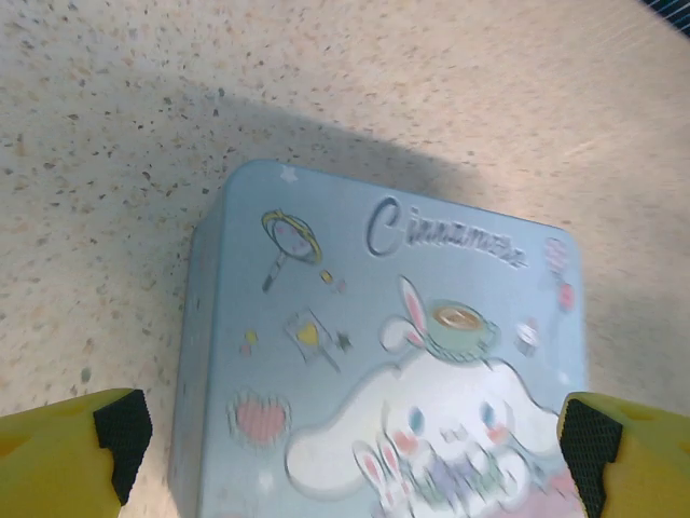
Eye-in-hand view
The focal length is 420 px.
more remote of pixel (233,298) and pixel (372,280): pixel (372,280)
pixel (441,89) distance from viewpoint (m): 0.29
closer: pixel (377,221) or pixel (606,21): pixel (377,221)
